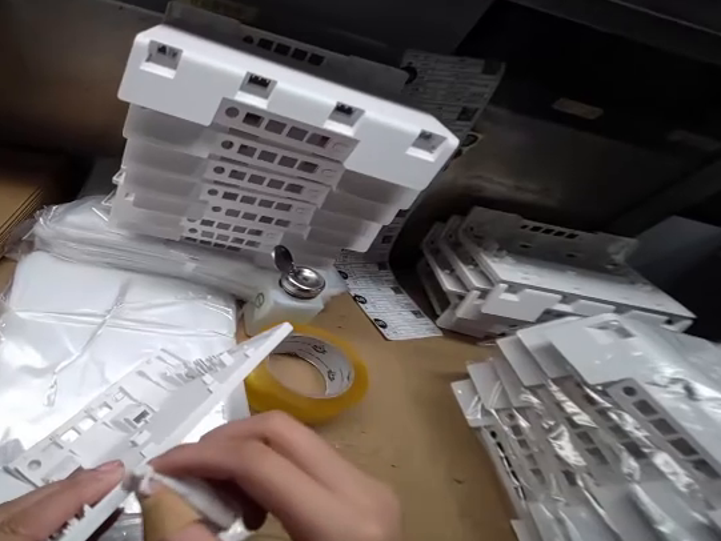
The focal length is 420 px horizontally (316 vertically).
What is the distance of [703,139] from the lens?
605 millimetres

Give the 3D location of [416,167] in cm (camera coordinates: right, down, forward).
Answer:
(3.4, -9.6, 33.5)

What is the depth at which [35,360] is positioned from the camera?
265 mm

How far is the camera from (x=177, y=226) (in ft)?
1.215

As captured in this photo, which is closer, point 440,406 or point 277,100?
point 277,100

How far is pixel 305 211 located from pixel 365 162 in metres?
0.084

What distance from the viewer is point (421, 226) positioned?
2.245ft

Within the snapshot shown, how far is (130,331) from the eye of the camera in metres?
0.331

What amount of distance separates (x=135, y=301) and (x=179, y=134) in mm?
204

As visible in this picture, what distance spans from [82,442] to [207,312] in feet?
0.630

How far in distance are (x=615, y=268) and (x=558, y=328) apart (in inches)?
12.83

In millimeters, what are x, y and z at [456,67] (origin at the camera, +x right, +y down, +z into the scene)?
(79, -251, 468)

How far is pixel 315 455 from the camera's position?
15.4 centimetres

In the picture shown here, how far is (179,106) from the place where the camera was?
0.841ft

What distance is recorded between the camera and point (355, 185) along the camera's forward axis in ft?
1.111

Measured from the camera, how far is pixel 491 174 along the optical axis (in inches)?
24.40

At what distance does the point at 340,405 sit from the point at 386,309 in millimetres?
219

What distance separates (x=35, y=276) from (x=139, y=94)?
24.6 centimetres

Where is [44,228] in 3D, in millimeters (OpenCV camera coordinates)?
(-305, -60, 345)
